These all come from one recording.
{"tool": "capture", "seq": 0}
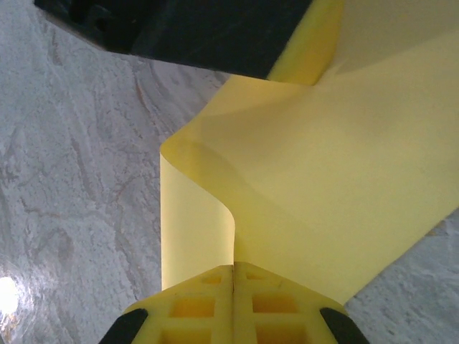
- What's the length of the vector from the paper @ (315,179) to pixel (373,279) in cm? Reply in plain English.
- Looks like 3.9 cm.
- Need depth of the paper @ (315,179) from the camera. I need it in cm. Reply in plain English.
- Looks like 10.6 cm.
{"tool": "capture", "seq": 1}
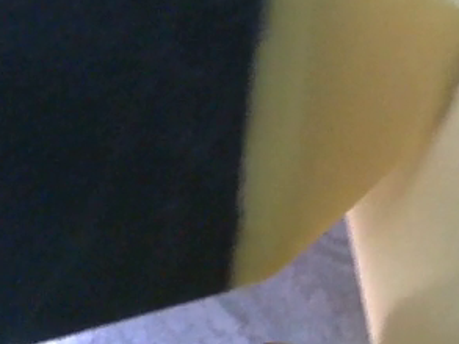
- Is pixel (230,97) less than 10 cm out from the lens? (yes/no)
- yes
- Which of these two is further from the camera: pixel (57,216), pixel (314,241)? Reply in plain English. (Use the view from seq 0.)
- It would be pixel (57,216).
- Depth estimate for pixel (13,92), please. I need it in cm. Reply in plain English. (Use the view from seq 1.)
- About 4.9 cm.
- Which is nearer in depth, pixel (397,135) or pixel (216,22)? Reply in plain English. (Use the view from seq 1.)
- pixel (216,22)
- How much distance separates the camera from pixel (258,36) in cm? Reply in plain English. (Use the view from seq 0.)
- It's 7.1 cm away.
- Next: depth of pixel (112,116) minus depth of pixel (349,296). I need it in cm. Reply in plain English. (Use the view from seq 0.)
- 6.6 cm.
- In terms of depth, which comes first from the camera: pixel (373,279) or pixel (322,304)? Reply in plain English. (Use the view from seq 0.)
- Pixel (322,304) sits closer.
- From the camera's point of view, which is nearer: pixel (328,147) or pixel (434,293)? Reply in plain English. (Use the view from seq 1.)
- Pixel (328,147), it seems.
